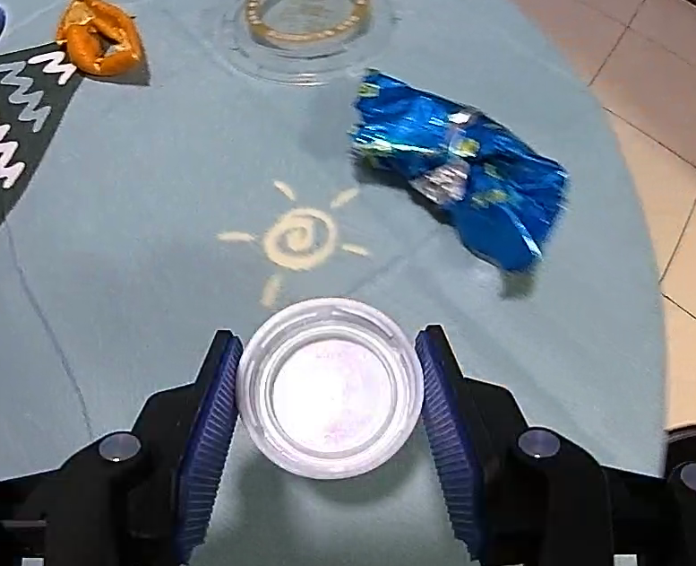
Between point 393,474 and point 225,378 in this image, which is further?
point 393,474

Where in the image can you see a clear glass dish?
(312,13)

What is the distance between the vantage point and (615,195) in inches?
7.32

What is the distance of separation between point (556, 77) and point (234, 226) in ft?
0.487

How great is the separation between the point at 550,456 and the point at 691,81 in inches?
49.50

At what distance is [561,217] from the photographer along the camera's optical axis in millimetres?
183

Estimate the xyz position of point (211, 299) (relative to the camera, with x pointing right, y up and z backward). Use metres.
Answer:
(-0.044, -0.006, -0.177)

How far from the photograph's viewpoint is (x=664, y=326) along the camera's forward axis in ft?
0.540

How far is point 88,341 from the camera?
0.562 ft

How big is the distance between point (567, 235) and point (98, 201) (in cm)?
17.4

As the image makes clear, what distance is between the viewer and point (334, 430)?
11.9 cm

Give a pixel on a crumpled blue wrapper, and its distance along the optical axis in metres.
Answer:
(459, 162), 0.170 metres

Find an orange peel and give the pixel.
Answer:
[100,36]

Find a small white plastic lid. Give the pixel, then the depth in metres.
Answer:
[329,386], 0.123 metres

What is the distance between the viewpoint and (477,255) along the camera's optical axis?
179 millimetres

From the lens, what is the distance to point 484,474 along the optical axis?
0.252 ft

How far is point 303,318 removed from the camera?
126 mm

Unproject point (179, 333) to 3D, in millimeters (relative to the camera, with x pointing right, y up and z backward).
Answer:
(-54, -17, -172)

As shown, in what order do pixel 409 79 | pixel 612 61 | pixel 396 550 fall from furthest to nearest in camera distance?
1. pixel 612 61
2. pixel 409 79
3. pixel 396 550

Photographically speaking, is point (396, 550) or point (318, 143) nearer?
point (396, 550)

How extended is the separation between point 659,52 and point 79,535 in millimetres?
1336
